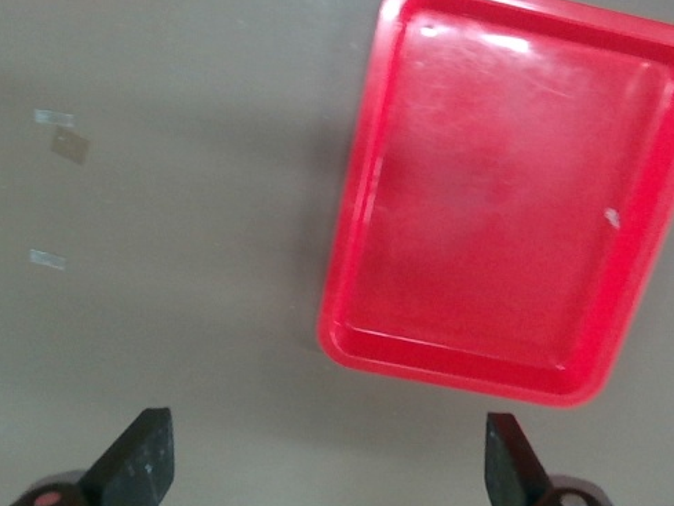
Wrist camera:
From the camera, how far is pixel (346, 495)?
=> Somewhere near 22.4 inches.
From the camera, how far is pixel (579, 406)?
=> Somewhere near 20.2 inches.
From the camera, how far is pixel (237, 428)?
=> Somewhere near 21.7 inches.
